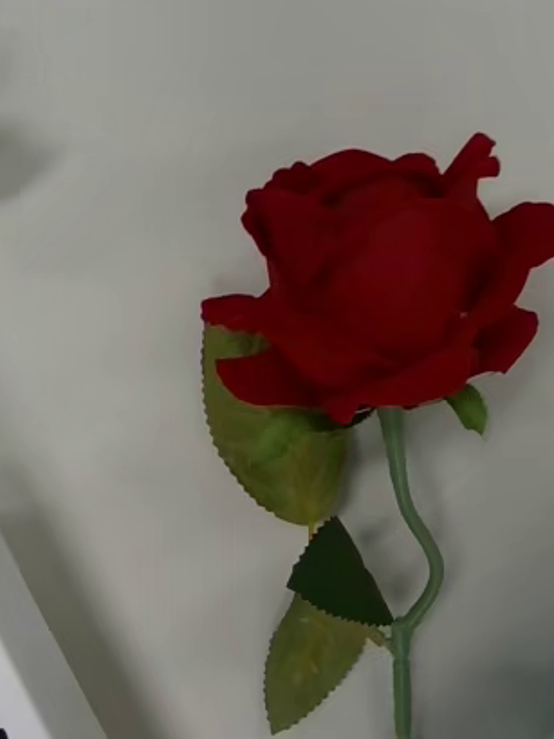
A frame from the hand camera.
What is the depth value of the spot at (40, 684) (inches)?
~8.2 inches

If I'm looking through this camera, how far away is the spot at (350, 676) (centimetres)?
~23.3 centimetres

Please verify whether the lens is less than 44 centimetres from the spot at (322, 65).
Yes

